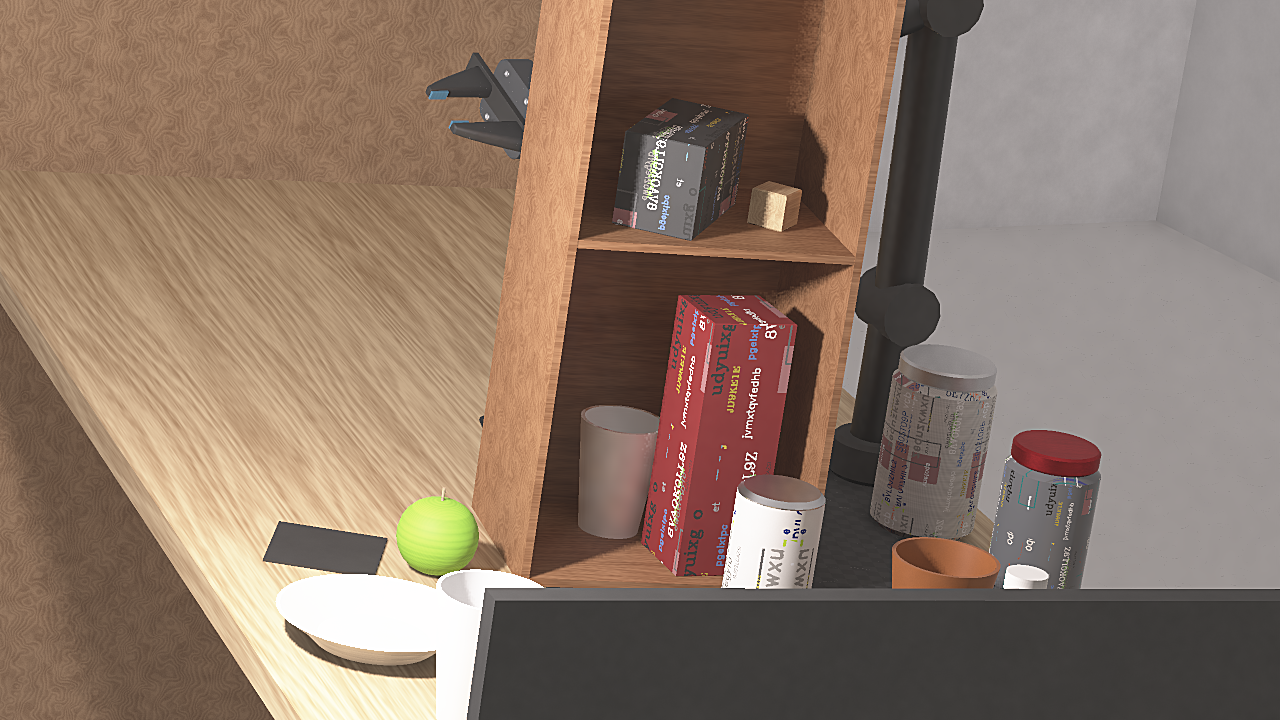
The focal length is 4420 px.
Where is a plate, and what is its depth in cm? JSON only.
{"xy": [364, 616], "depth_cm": 323.6}
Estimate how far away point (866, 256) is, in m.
7.734
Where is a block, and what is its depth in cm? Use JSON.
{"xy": [774, 206], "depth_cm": 336.1}
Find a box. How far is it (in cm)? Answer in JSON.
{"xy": [715, 424], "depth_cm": 336.4}
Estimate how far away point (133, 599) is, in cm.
440.1
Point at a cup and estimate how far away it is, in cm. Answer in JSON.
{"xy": [615, 469], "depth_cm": 343.2}
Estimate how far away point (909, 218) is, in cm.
362.2
